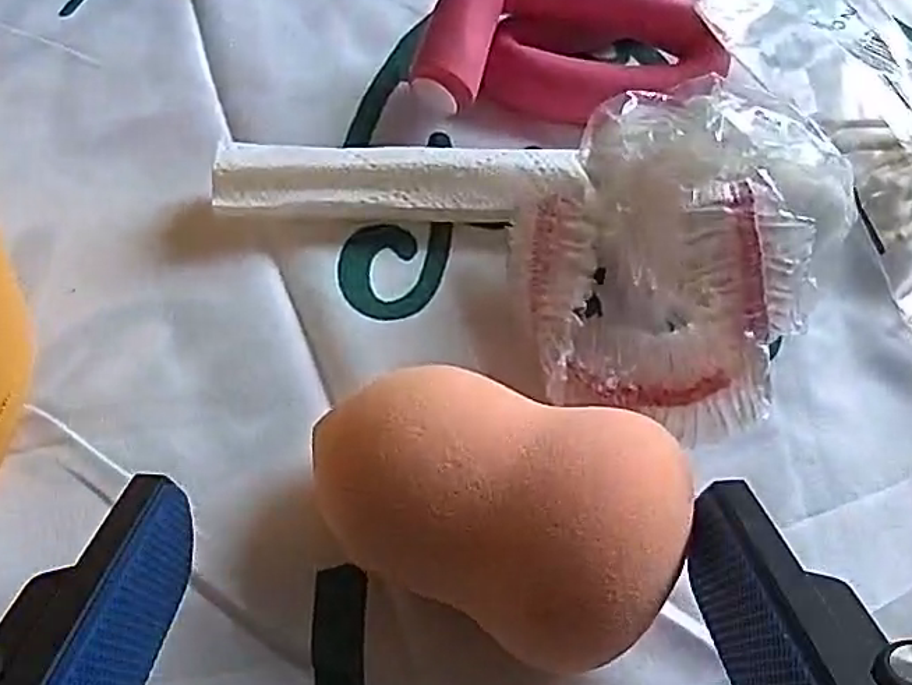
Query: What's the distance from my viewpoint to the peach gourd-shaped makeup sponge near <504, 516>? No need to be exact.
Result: Around 10 centimeters
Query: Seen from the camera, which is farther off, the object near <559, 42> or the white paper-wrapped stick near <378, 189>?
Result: The object near <559, 42>
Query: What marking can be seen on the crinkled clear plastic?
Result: It has red bands along its ruffled edges.
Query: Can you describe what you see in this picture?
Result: A peach gourd-shaped sponge sits near your gripper's jaws on a white cloth, with a white wrapped stick, crinkled clear plastic and bent pink tubes behind it.
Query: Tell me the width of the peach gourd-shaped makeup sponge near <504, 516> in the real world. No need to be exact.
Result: Around 3 centimeters
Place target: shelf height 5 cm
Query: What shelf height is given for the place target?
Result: 5 cm
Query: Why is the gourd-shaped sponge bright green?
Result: It isn't green; the gourd-shaped sponge is a peachy orange.
